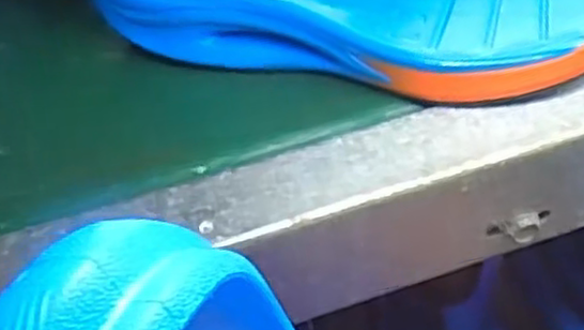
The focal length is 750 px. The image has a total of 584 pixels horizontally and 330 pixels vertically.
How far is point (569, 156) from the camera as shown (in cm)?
32.3

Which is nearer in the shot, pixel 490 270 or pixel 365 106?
pixel 365 106

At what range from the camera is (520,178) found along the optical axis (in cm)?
32.5

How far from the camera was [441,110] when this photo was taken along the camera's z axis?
32.9cm

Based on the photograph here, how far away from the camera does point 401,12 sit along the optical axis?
352 millimetres

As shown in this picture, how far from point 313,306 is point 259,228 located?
0.205 feet

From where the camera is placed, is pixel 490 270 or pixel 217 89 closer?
pixel 217 89

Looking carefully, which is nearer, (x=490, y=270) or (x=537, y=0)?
(x=537, y=0)

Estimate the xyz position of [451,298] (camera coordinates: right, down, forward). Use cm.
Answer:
(14.2, 11.8, 66.0)

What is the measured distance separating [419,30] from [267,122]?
82mm

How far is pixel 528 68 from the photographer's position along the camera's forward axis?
1.018 ft

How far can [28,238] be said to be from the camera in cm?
31.6

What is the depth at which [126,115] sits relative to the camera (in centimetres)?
36.5

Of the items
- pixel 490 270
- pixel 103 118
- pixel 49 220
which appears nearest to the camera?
pixel 49 220

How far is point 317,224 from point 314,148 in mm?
35

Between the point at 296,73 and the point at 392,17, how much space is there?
0.172 feet

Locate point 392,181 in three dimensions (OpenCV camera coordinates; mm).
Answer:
(42, 7, 310)

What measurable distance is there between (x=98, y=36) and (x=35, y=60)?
0.108 feet

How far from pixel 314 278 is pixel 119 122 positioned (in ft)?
0.385

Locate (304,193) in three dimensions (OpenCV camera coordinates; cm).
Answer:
(0.6, 1.2, 31.2)

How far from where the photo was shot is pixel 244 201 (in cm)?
31.3

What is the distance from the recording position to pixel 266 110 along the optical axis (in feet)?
1.149

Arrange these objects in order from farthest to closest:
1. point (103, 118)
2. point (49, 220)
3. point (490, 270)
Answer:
1. point (490, 270)
2. point (103, 118)
3. point (49, 220)
